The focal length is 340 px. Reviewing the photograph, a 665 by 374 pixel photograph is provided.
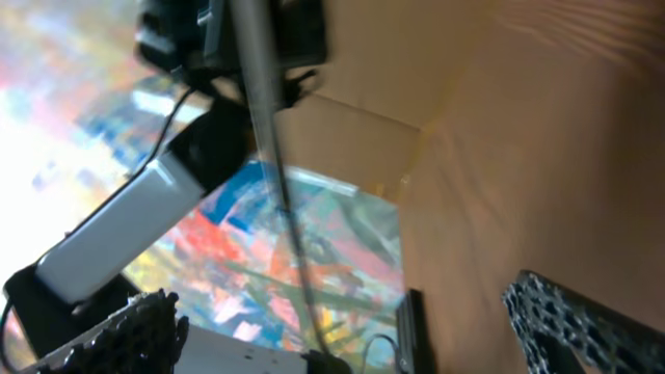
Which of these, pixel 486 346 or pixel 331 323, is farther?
pixel 331 323

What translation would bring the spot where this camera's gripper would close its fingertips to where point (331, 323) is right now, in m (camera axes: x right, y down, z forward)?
(0.010, 0.446, 1.076)

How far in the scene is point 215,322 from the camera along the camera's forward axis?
1251 mm

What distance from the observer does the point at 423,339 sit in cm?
46.9

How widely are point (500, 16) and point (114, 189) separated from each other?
107.9 cm

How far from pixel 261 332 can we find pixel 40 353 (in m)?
1.03

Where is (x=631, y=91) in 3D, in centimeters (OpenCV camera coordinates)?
(24.4, -7.6, 27.0)

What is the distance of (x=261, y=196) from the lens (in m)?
0.95

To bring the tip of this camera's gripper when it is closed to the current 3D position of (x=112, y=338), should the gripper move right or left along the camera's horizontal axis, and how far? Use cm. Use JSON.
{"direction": "left", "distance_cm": 4.6}

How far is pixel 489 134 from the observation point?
0.48 meters

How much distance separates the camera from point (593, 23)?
0.34 m

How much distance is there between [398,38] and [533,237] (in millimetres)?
490

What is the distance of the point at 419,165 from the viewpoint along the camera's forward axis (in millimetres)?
755

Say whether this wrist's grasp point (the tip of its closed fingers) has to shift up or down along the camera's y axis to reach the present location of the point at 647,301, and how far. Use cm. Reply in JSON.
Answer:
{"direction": "down", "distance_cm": 3.8}

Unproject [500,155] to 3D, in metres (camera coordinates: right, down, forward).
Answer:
(0.221, -0.039, 0.433)

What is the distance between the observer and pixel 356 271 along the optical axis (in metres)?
1.04

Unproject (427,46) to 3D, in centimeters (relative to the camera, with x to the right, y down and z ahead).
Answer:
(19.6, -27.8, 67.0)

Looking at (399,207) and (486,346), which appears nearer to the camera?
(486,346)

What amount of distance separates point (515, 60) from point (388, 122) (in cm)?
33.1

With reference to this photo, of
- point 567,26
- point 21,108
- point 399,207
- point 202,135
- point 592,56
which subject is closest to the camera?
point 202,135

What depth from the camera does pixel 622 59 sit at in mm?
288

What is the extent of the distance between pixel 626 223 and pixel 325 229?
775mm

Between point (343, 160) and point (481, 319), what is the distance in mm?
534

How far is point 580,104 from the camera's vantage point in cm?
32.0

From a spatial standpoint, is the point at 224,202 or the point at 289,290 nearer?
the point at 224,202

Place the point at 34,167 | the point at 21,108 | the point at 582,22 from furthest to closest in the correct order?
the point at 34,167 → the point at 21,108 → the point at 582,22

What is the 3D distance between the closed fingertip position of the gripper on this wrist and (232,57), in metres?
0.15
